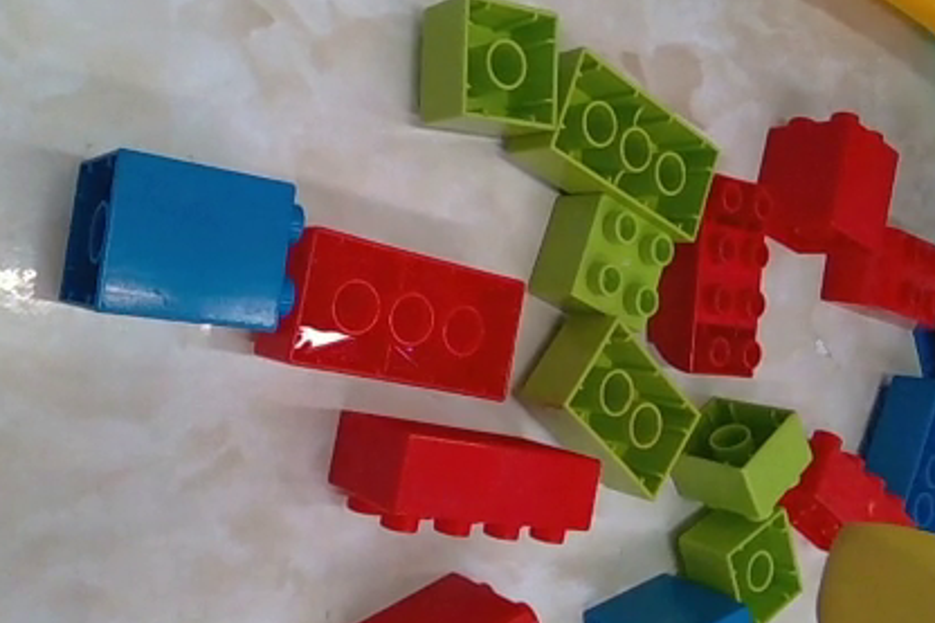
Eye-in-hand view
**Question:** Would denying that the blue brick near (183, 239) is to the right of the red brick near (394, 313) be a mistake?
**Answer:** no

**Question:** If the red brick near (394, 313) rolls and bumps the blue brick near (183, 239), does the blue brick near (183, 239) get pushed right or left as the camera sees it?
**Answer:** left

